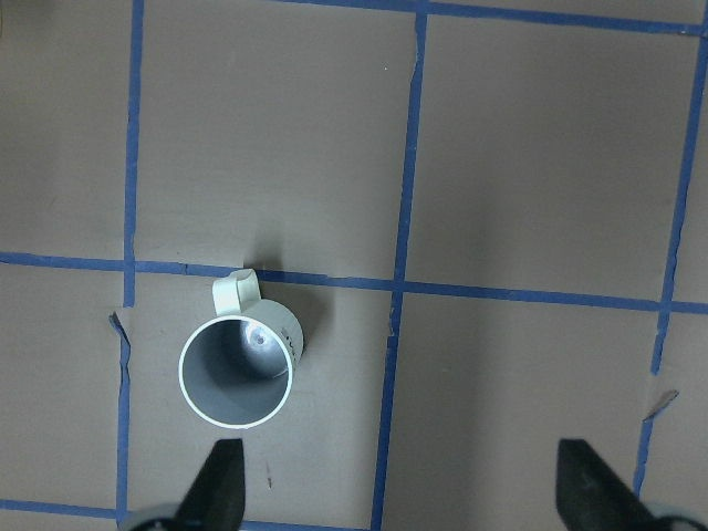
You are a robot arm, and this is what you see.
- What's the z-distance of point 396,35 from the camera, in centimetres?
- around 43.6 cm
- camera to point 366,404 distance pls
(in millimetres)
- around 472 mm
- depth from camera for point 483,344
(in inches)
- around 18.3 in
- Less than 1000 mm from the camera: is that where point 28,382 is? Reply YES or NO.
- YES
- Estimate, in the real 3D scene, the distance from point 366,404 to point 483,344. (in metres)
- around 0.120 m
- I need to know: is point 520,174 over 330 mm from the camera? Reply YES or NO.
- YES
